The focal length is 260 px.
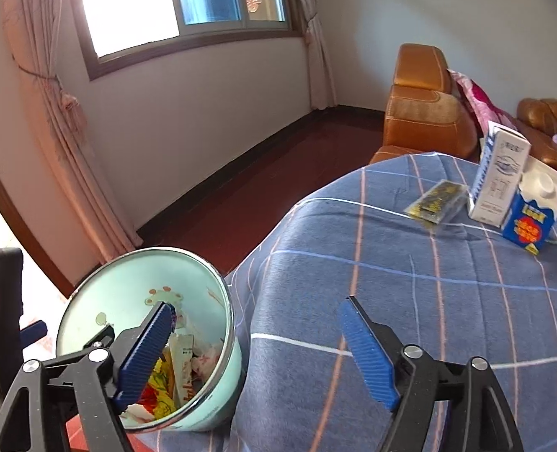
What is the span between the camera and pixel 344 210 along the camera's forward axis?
0.976ft

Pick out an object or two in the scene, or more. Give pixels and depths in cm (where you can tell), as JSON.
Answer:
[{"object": "flat dark packet", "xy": [439, 203], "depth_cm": 28.5}, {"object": "white carton", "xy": [498, 177]}, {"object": "blue carton", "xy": [534, 211]}, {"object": "orange sofa", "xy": [423, 119], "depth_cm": 88.1}, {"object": "blue checked cloth", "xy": [423, 315], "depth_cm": 19.4}, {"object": "bin", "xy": [123, 291], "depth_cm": 30.2}]

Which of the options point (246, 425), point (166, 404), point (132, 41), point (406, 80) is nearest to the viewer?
point (246, 425)

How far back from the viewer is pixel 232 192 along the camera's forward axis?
1550 millimetres

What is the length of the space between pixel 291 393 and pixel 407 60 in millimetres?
1510

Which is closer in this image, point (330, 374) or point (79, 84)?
point (330, 374)

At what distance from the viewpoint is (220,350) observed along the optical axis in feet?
1.033

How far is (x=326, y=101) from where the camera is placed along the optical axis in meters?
2.272

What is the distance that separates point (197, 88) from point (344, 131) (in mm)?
1445

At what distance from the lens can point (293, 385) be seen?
0.155 meters

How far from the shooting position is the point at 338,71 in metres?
2.171

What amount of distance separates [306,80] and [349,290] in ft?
7.765

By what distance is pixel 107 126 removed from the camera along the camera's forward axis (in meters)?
0.850

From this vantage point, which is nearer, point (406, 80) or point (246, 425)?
point (246, 425)

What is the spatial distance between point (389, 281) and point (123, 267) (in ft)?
1.027

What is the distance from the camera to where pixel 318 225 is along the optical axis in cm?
28.2

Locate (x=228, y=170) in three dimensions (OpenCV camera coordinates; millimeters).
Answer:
(-311, -356, 1600)

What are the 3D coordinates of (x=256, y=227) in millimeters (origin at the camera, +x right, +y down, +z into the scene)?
(-109, 8, 1289)
